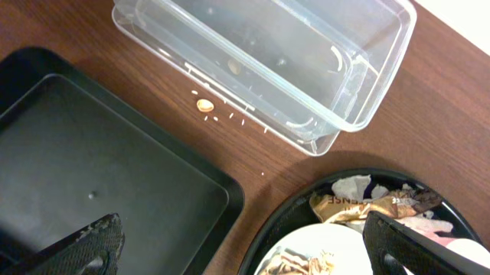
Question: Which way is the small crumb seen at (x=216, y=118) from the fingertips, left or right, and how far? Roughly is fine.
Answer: left by 37 mm

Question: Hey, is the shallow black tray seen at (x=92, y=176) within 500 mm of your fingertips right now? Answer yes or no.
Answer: yes

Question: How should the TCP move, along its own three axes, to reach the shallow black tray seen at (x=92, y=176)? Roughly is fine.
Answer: left by 163 mm, down by 80 mm, forward by 147 mm

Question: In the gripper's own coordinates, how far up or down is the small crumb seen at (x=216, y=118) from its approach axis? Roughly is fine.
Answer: down by 42 mm

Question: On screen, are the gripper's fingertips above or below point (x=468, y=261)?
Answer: above

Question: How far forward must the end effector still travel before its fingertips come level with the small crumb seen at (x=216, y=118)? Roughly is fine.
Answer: 218 mm

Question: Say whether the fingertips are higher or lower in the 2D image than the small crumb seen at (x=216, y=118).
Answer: lower

